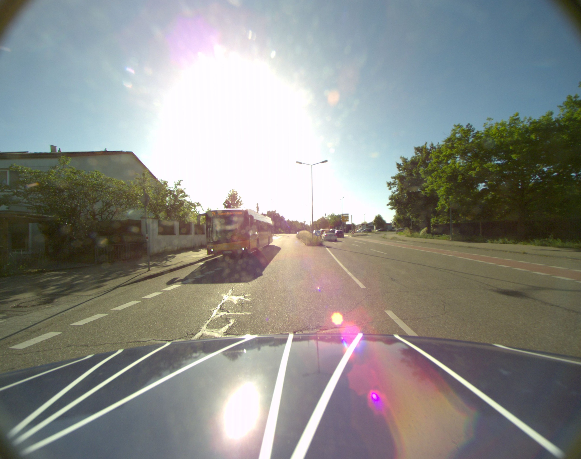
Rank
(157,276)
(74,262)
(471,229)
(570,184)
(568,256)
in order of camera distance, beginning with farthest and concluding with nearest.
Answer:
(471,229)
(570,184)
(568,256)
(74,262)
(157,276)

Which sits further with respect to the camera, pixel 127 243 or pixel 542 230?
pixel 542 230

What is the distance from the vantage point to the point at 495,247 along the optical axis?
1523 cm

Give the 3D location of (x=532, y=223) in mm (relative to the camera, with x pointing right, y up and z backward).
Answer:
(20749, 701, -17545)

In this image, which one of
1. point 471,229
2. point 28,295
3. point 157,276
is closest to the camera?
point 28,295

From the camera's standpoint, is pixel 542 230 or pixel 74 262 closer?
pixel 74 262

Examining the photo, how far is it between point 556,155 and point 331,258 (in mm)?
15901

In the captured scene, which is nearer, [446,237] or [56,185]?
[56,185]

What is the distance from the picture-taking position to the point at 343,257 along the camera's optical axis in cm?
1171

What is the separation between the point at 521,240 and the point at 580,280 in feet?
47.6

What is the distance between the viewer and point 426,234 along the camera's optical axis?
28.8 metres

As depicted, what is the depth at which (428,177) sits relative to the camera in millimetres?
23367

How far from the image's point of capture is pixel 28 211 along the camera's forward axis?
10519mm

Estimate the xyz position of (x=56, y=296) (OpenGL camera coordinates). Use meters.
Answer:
(-6.48, -1.78, -5.63)

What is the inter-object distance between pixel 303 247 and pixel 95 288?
46.4 feet

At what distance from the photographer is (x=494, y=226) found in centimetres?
2094

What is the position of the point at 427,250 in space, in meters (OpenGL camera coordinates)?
(10.01, -1.38, -15.01)

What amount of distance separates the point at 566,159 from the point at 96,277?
24983 millimetres

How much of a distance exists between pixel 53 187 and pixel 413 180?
32501 mm

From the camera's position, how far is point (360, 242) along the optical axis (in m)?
24.0

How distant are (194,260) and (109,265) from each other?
371 centimetres

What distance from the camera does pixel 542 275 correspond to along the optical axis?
280 inches

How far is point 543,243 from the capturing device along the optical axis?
48.8 ft
